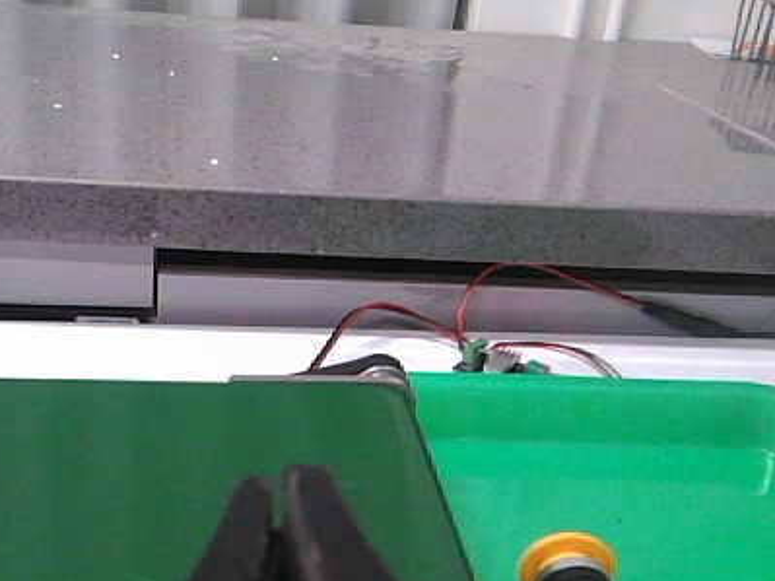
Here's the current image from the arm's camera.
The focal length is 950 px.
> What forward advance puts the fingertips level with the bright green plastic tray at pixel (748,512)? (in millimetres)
Approximately 294 millimetres
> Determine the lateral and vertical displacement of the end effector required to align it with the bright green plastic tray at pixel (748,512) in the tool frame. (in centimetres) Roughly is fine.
22 centimetres right and 19 centimetres down
